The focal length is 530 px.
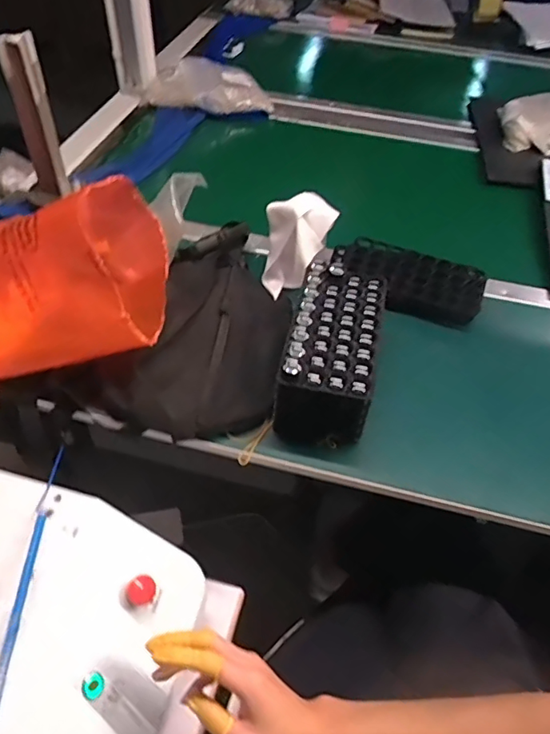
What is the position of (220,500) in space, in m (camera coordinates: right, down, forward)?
(-0.131, 0.318, 1.279)

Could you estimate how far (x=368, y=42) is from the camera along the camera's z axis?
4.673 ft

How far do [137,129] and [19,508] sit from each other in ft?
2.73

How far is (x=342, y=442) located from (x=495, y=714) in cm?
28.2

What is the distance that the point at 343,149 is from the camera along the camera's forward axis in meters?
1.15

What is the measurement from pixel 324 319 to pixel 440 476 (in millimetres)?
213

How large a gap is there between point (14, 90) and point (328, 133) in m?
0.60

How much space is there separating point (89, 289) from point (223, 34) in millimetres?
1143

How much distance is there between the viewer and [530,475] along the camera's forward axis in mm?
579

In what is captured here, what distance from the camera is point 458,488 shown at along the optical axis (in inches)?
22.58

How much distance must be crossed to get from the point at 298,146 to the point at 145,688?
1001 mm

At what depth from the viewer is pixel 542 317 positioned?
756mm

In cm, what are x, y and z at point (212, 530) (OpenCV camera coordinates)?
(-15.0, 39.0, 127.5)

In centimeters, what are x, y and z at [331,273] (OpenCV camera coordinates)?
(6.7, -11.1, 63.6)

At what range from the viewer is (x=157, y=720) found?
53.3cm

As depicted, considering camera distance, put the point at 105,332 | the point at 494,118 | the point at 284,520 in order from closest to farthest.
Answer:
the point at 105,332 < the point at 494,118 < the point at 284,520

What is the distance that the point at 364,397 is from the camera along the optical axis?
0.54 meters

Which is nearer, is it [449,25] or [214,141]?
[214,141]

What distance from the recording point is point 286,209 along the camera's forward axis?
2.264 ft

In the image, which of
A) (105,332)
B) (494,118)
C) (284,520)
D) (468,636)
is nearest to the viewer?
(105,332)

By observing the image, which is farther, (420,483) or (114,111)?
(114,111)

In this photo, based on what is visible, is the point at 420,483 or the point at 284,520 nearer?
the point at 420,483

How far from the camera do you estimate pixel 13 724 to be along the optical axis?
0.45m
